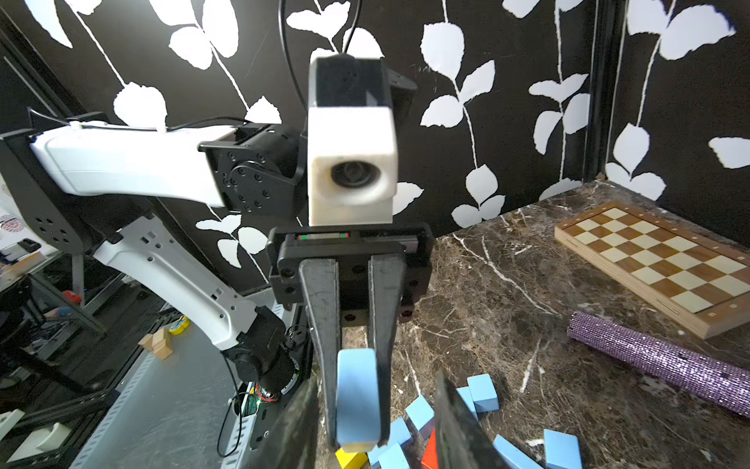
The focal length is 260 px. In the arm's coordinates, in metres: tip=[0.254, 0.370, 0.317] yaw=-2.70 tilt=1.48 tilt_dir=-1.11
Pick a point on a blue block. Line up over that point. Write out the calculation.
Blue block: at (356, 397)
Spot straight below the gripper: (384, 414)
Offset right in the image ≈ -0.010 m
Offset up in the image ≈ 0.006 m
Image right, in the arm's axes = (cos(yaw), sin(yaw)) = (cos(-2.70), sin(-2.70)) = (-0.904, -0.427)
Image up, in the arm's axes = (-sin(yaw), cos(yaw)) = (0.427, -0.904)
Move = offset right × image right + offset up × image up = -0.010 × (-0.904, -0.427) + 0.006 × (0.427, -0.904) = (0.012, -0.001) m
Target = tip + move = (0.254, 0.370) + (0.012, -0.001) = (0.266, 0.369) m
Distance to move = √(0.012² + (-0.001)²) = 0.012 m
Lined up already (within 0.02 m)? 0.012 < 0.02, so yes
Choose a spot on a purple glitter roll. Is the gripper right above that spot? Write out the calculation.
Purple glitter roll: at (665, 360)
Spot straight below the gripper: (384, 414)
Offset right in the image ≈ 0.263 m
Offset up in the image ≈ 0.130 m
Image right, in the arm's axes = (cos(yaw), sin(yaw)) = (cos(-2.70), sin(-2.70)) = (-0.904, -0.427)
Image up, in the arm's axes = (-sin(yaw), cos(yaw)) = (0.427, -0.904)
Move = offset right × image right + offset up × image up = 0.263 × (-0.904, -0.427) + 0.130 × (0.427, -0.904) = (-0.182, -0.230) m
Target = tip + move = (0.254, 0.370) + (-0.182, -0.230) = (0.072, 0.140) m
Distance to move = √((-0.182)² + (-0.230)²) = 0.293 m
Lined up (within 0.02 m)? 0.293 ≥ 0.02, so no
